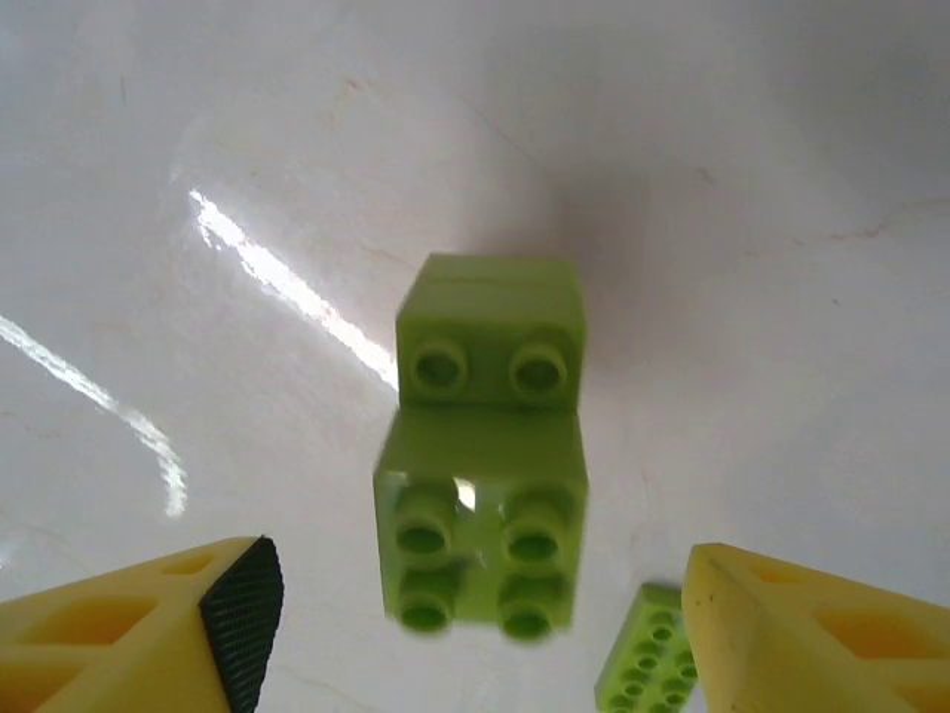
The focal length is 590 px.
I'd like the distance from the camera to the big oblong green brick at [480, 340]. 10 cm
For a two-finger grasp, how wide is the big oblong green brick at [480, 340]? 3 cm
